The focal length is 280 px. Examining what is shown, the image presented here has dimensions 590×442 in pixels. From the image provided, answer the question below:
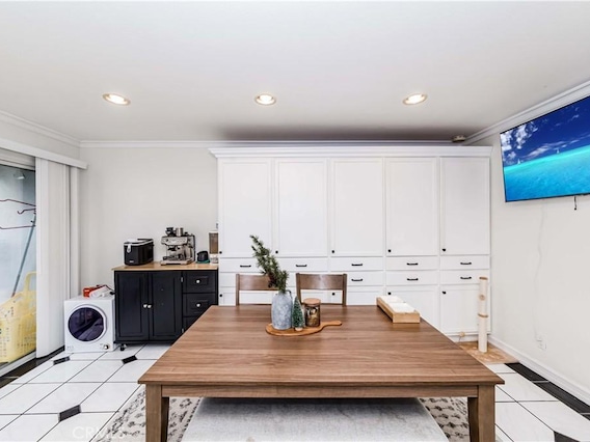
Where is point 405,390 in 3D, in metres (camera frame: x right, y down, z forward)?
(0.47, 0.72, 1.17)

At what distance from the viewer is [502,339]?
9.61ft

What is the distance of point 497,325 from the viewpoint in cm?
300

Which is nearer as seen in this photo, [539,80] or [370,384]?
[370,384]

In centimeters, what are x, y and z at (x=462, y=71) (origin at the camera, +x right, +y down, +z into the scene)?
(110, -99, 181)

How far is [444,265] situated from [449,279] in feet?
0.56

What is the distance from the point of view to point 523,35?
1.45m

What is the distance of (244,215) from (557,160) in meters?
2.77

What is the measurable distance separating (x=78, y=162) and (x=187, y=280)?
1.93 m

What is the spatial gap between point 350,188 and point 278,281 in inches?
67.0

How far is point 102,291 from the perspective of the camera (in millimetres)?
3191

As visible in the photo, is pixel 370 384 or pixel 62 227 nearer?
pixel 370 384

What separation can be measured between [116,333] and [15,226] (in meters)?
1.48

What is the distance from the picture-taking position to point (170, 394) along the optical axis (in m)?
1.18

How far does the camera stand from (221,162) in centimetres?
302

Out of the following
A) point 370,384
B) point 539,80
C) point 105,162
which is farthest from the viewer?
point 105,162

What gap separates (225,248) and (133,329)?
136 cm

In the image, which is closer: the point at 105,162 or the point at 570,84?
the point at 570,84

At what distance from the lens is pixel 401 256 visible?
303 centimetres

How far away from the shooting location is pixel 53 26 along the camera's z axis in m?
1.40

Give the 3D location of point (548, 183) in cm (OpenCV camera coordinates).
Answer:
(207, -31, 223)

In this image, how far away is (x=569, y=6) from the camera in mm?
1262

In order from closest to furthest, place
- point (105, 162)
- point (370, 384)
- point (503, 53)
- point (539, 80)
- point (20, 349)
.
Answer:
point (370, 384), point (503, 53), point (539, 80), point (20, 349), point (105, 162)
